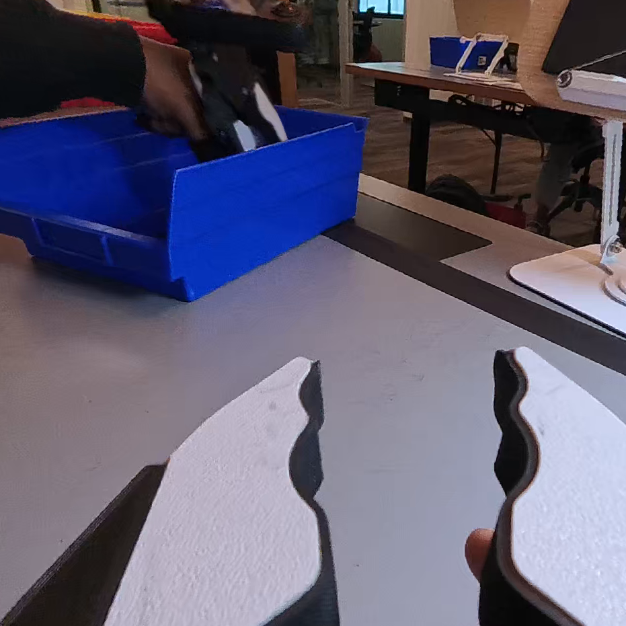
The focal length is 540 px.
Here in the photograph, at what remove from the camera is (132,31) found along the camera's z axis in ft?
1.65

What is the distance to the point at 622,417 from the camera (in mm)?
298

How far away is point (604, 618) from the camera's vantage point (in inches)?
2.20

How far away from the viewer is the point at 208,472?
3.64 inches

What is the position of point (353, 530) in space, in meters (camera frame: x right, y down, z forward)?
(0.020, 0.102, 0.240)

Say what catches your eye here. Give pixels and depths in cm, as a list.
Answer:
- bin [257, 205]: 49.4 cm

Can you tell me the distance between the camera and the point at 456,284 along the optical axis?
481 millimetres

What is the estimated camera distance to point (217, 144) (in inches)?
21.48

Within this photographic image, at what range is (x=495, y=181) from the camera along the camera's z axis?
10.967 feet

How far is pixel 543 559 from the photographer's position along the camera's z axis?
0.215ft
